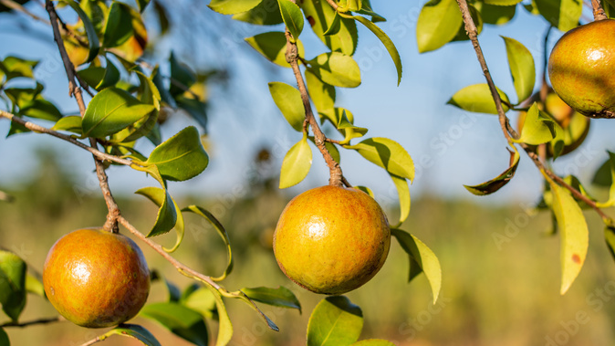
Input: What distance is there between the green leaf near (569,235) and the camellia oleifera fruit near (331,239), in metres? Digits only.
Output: 0.103
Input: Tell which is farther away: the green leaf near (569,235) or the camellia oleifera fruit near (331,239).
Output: green leaf
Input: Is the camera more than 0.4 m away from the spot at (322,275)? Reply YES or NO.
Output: NO.
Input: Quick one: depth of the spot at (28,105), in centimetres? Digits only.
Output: 32.4
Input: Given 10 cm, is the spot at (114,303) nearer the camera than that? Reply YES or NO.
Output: NO.
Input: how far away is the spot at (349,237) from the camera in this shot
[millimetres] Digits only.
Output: 246
